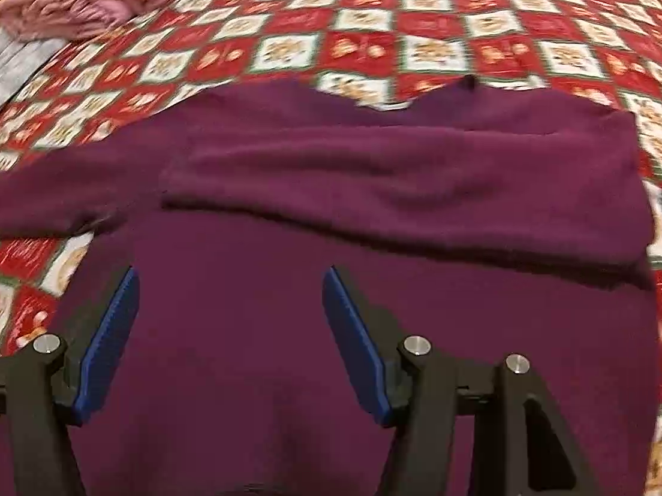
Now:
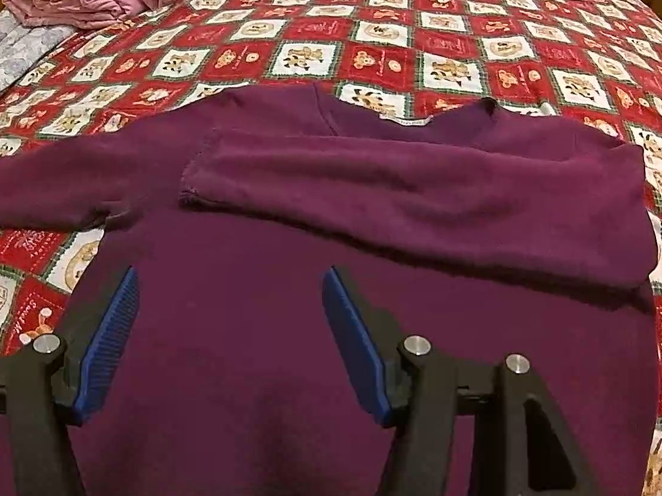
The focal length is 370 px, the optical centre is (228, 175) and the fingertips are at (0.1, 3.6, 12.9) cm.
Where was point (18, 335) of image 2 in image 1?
[16, 339]
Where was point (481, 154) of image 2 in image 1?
[462, 133]
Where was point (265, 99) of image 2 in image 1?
[244, 95]
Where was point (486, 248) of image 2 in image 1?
[469, 231]
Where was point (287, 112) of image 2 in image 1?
[266, 107]
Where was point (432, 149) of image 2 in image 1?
[409, 132]
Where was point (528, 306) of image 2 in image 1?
[518, 289]
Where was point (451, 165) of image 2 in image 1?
[433, 147]
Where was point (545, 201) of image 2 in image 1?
[531, 178]
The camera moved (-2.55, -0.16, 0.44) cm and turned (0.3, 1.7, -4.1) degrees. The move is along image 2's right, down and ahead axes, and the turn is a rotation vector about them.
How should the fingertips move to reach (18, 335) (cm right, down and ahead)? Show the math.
Match in image 1: (16, 339)
Lens distortion: too large to triangulate
Depth by eye: about 23.7 cm
Right of the camera: about -16.6 cm
Down from the camera: about 12.7 cm
From the fingertips = (right, down, depth) - fingertips = (-16.6, 12.7, 23.7) - (0.1, 3.6, 12.9) = (-16.7, 9.1, 10.8) cm
If I closed now, would that point be between the fingertips? no
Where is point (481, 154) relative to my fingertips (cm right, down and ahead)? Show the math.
Match in image 1: (462, 133)
Lens distortion: too large to triangulate
Depth by eye: about 23.4 cm
Right of the camera: about 19.3 cm
Down from the camera: about -1.6 cm
From the fingertips = (right, down, depth) - fingertips = (19.3, -1.6, 23.4) - (0.1, 3.6, 12.9) = (19.2, -5.2, 10.5) cm
If I closed now, would that point be between the fingertips? no
